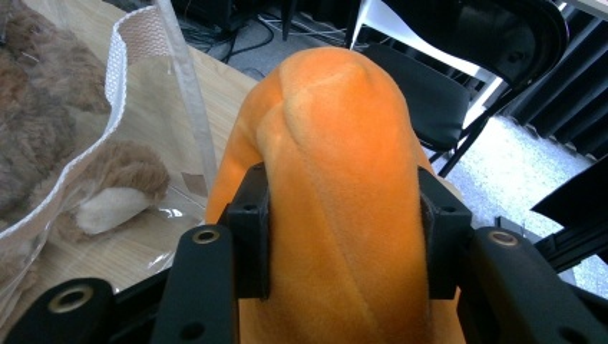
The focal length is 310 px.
measured depth of pixel (508, 188):
1.4 meters
pixel (587, 29) → pixel (380, 36) length:
0.9 meters
the pale sole at (118, 197) distance to camera:
0.2 meters
pixel (456, 172) distance from lens:
1.4 meters
